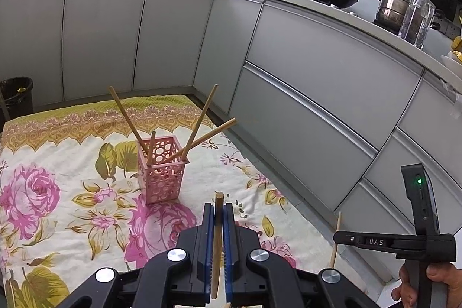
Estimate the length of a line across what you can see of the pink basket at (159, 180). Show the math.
Actual size: about 12.0 cm
Edges: (157, 137), (168, 200)
Apparent size = sqrt((168 - 157)^2 + (200 - 137)^2) = 64 px
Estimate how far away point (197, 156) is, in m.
0.559
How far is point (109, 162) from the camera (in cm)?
46.2
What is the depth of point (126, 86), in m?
1.181
